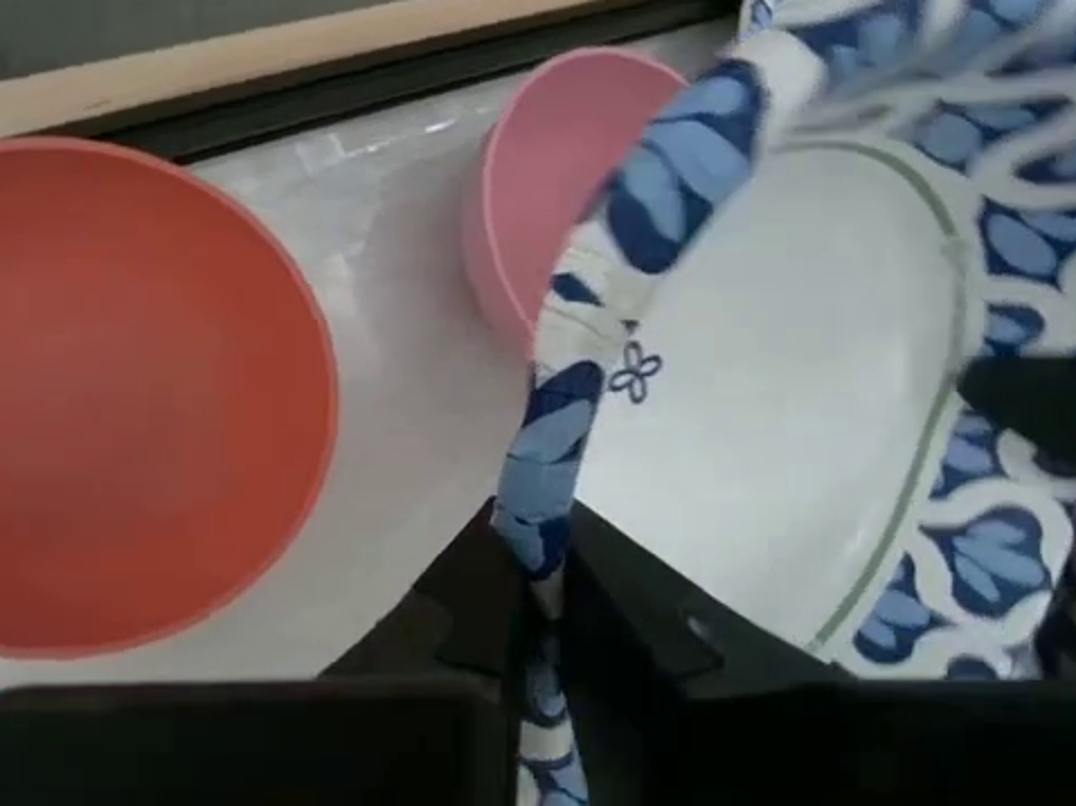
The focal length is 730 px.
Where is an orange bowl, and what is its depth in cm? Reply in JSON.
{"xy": [43, 370], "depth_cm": 26.4}
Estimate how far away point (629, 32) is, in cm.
40.5
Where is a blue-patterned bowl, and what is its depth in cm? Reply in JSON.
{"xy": [899, 185], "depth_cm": 14.5}
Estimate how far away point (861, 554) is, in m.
0.182
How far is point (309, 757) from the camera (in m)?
0.036
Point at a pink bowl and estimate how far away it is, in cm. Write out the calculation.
Location: (588, 97)
Opposite edges: (478, 296), (620, 50)
Size in pixels = sqrt((620 - 478)^2 + (296 - 50)^2) = 284 px
True size: about 12.5 cm
Distance = focal length * true size / size in pixels = 730 * 12.5 / 284 = 32.1 cm
